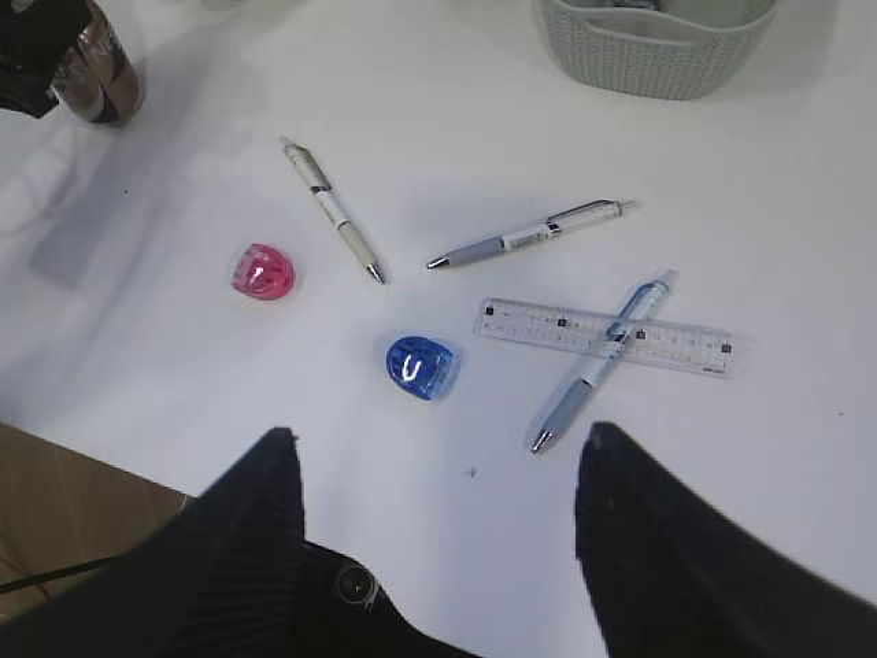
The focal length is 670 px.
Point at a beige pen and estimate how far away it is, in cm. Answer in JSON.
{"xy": [299, 156], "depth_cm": 51.1}
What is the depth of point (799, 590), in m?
0.07
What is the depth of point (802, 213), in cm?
44.3
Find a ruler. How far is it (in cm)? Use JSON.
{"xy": [689, 348], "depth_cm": 42.4}
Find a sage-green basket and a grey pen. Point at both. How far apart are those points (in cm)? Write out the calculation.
Sage-green basket: at (680, 51), depth ≈ 41.8 cm
Grey pen: at (644, 302), depth ≈ 43.4 cm
Difference across the image ≈ 15.5 cm
Depth difference = 43.4 - 41.8 = 1.6 cm
Total distance = √(difference across the image² + depth difference²) = √(15.5² + 1.6²) = 15.6 cm
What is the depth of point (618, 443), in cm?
10.7
